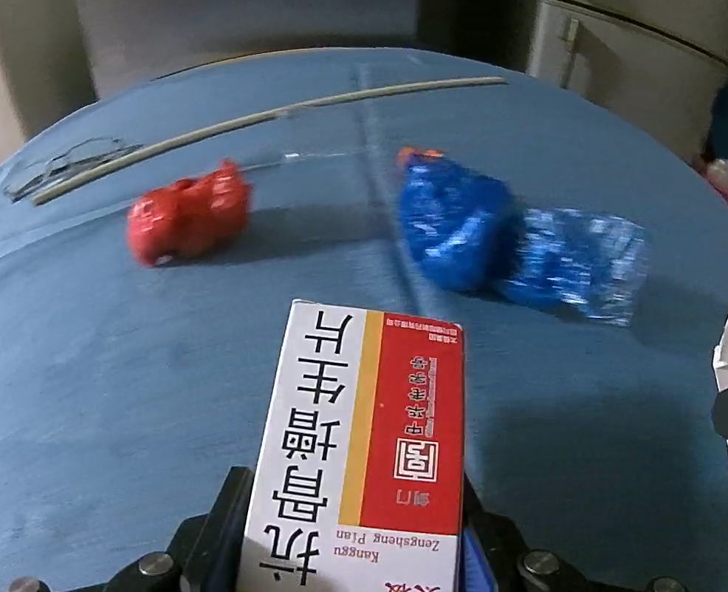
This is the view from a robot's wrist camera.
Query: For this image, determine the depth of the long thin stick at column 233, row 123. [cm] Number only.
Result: 41.0
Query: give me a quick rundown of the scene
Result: A gripper is holding a printed medicine box over a round table with a blue cover. Behind it are a crumpled red item, a shiny blue wrapper and a long thin stick, with some thin dark wire-like stuff at the left.
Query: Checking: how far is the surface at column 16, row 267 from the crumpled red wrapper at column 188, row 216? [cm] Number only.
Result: 16.4
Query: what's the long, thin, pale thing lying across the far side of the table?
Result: a thin stick
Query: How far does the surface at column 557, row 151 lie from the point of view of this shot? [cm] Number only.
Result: 40.5
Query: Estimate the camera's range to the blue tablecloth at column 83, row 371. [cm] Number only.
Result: 21.0
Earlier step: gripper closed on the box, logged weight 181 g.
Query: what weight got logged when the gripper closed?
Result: 181 g
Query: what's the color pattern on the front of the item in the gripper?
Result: It has a white section and a red section with a yellow-gold stripe between them.
